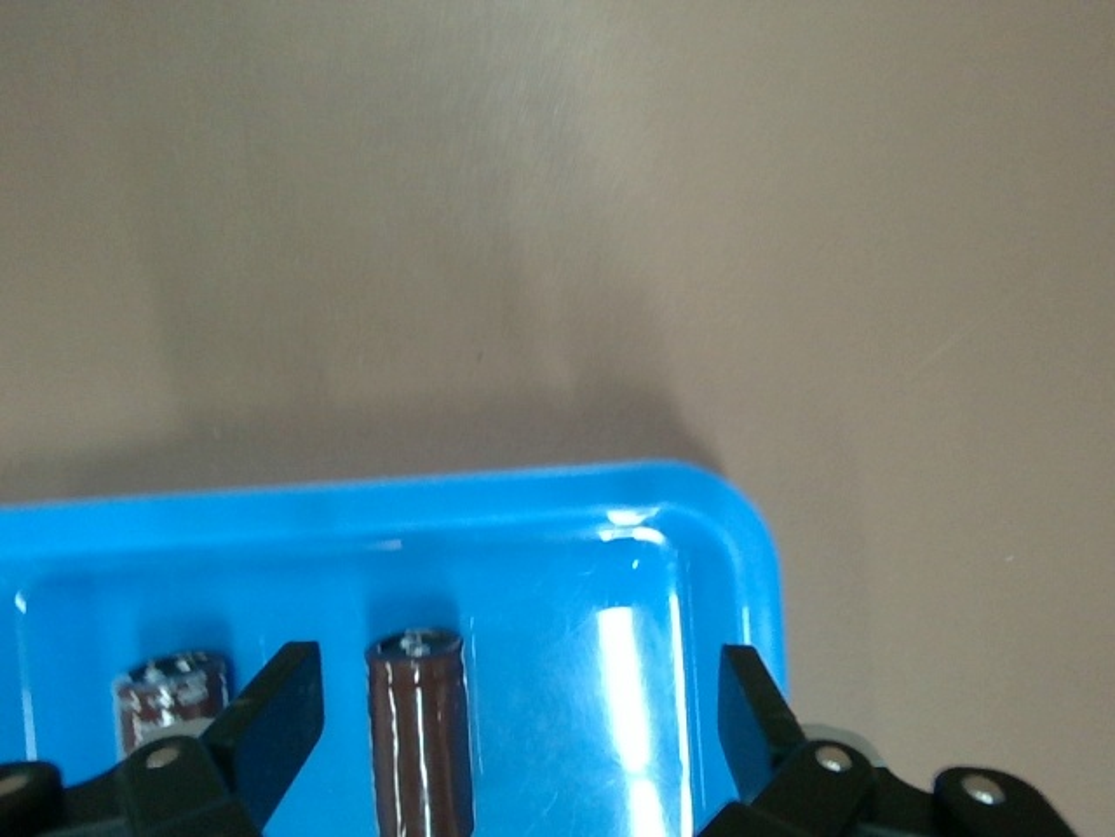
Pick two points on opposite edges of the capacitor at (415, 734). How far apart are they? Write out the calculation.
Actual size ≈ 2.8 cm
Opposite edges: (371, 737), (468, 731)
Size in pixels = sqrt((468 - 371)^2 + (737 - 731)^2) = 97 px
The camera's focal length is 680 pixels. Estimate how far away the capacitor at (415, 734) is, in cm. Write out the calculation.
Depth = focal length * actual size / size in pixels = 680 * 2.8 / 97 = 19.6 cm
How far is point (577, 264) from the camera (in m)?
0.224
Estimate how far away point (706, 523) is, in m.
0.195
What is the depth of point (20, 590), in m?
0.214
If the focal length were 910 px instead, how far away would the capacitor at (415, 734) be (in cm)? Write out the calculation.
Depth = focal length * actual size / size in pixels = 910 * 2.8 / 97 = 26.3 cm
